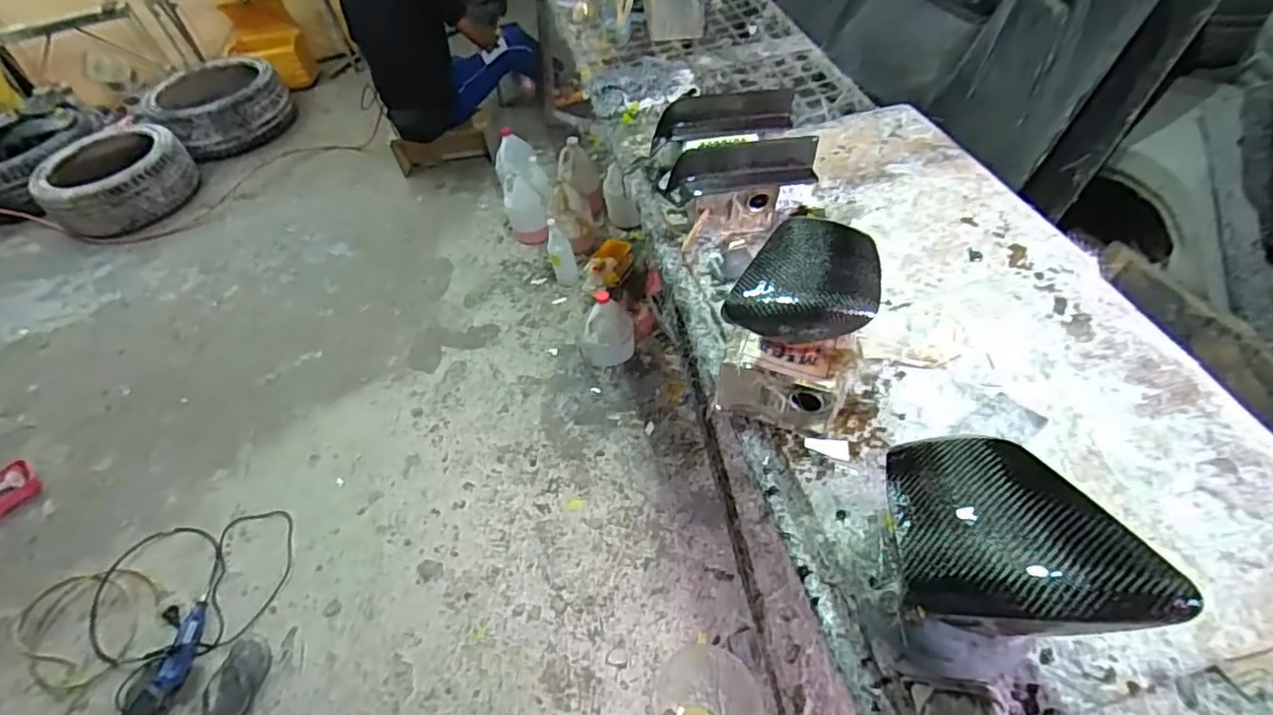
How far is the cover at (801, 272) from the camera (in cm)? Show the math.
Opposite edges: (721, 306), (880, 305)
True span ≈ 19.6 cm
Apparent span = sqrt((880 - 721)^2 + (306 - 305)^2) = 159 px
Focal length ≈ 610 px
Distance from the camera = focal length * true span / apparent span = 610 * 19.6 / 159 = 75.2 cm
